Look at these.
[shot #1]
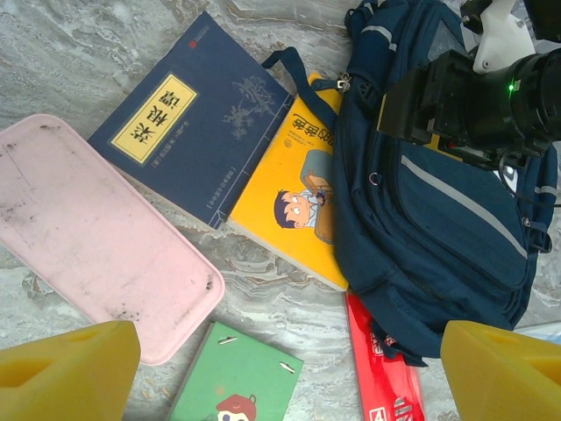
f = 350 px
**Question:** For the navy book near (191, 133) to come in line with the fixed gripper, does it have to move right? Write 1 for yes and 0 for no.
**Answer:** 1

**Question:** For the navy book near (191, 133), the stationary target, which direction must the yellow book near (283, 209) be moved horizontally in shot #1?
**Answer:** Left.

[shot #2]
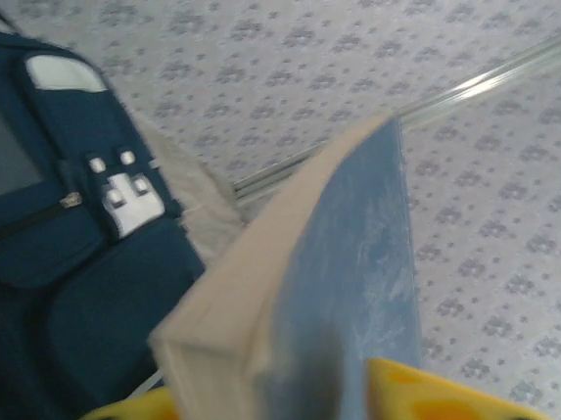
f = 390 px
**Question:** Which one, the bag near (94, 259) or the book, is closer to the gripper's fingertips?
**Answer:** The book.

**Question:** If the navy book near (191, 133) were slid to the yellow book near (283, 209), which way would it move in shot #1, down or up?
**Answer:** Down.

